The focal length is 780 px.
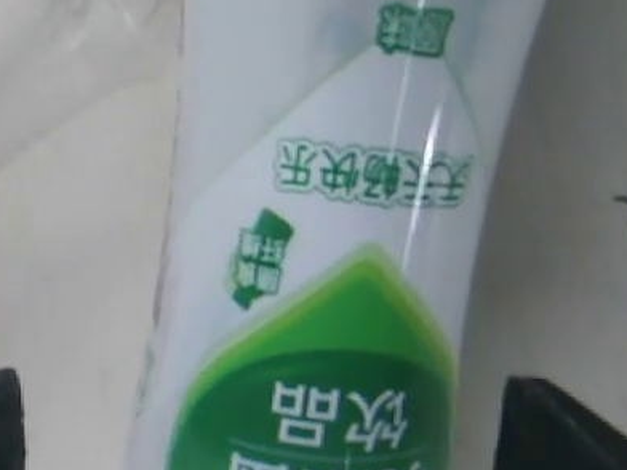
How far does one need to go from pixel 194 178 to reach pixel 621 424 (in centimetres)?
10.4

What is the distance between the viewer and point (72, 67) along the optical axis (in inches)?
7.70

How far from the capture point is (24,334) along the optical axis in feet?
0.708

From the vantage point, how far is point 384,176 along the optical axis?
0.118 metres

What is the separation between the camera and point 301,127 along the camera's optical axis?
0.385 ft

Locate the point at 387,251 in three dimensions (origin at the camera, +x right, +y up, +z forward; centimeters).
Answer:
(1.1, -0.3, 12.1)

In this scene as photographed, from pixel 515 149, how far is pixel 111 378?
11.9 centimetres

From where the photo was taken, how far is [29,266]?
0.694ft

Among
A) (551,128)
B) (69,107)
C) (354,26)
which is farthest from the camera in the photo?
(69,107)

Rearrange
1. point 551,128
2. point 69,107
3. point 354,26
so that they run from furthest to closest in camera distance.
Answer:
point 69,107
point 551,128
point 354,26

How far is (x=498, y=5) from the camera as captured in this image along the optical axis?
12.0cm

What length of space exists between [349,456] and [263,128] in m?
0.054

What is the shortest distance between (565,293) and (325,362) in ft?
0.219

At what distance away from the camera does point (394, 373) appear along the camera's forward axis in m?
0.127

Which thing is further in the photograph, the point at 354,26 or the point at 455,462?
the point at 455,462

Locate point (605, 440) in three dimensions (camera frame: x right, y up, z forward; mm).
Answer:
(35, -25, 99)

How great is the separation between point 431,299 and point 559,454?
0.033 metres

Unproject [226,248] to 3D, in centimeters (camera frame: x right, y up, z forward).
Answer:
(-1.4, -0.2, 12.5)

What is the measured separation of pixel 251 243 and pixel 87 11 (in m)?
0.100

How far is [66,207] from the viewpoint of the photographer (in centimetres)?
20.4

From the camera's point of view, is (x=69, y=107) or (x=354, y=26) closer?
(x=354, y=26)

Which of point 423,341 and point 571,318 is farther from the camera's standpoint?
point 571,318

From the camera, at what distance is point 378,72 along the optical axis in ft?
0.376
